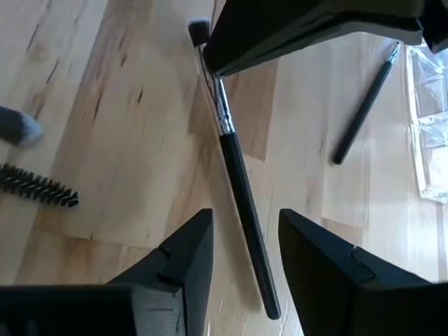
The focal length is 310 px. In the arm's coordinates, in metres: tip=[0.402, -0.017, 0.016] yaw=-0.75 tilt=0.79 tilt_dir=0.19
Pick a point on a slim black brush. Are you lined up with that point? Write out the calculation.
Slim black brush: pixel (236, 190)
Spot straight below the gripper: (216, 224)
Error right in the picture ≈ 0.005 m
Error up in the picture ≈ 0.015 m
Picture right, in the arm's axes = (cos(yaw), sin(yaw)) = (cos(-0.75), sin(-0.75)) = (0.732, -0.682)
Picture up, in the arm's axes = (-sin(yaw), cos(yaw)) = (0.682, 0.732)
Move = error right · picture right + error up · picture up = 0.005 · (0.732, -0.682) + 0.015 · (0.682, 0.732) = (0.014, 0.008) m
Target = tip + move = (0.402, -0.017) + (0.014, 0.008) = (0.416, -0.009) m
Distance to move = √(0.014² + 0.008²) = 0.016 m
Lined up (within 0.02 m)? 0.016 < 0.02, so yes
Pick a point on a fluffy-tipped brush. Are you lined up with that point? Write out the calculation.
Fluffy-tipped brush: pixel (7, 121)
Spot straight below the gripper: (216, 224)
Error right in the picture ≈ -0.079 m
Error up in the picture ≈ 0.028 m
Picture right, in the arm's axes = (cos(yaw), sin(yaw)) = (cos(-0.75), sin(-0.75)) = (0.732, -0.682)
Picture up, in the arm's axes = (-sin(yaw), cos(yaw)) = (0.682, 0.732)
Move = error right · picture right + error up · picture up = -0.079 · (0.732, -0.682) + 0.028 · (0.682, 0.732) = (-0.039, 0.074) m
Target = tip + move = (0.402, -0.017) + (-0.039, 0.074) = (0.363, 0.057) m
Distance to move = √((-0.039)² + 0.074²) = 0.084 m
Lined up (within 0.02 m)? 0.084 ≥ 0.02, so no
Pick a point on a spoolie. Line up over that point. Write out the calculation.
Spoolie: pixel (35, 187)
Spot straight below the gripper: (216, 224)
Error right in the picture ≈ -0.068 m
Error up in the picture ≈ 0.009 m
Picture right, in the arm's axes = (cos(yaw), sin(yaw)) = (cos(-0.75), sin(-0.75)) = (0.732, -0.682)
Picture up, in the arm's axes = (-sin(yaw), cos(yaw)) = (0.682, 0.732)
Move = error right · picture right + error up · picture up = -0.068 · (0.732, -0.682) + 0.009 · (0.682, 0.732) = (-0.044, 0.053) m
Target = tip + move = (0.402, -0.017) + (-0.044, 0.053) = (0.358, 0.036) m
Distance to move = √((-0.044)² + 0.053²) = 0.069 m
Lined up to begin with (within 0.02 m)? 0.069 ≥ 0.02, so no
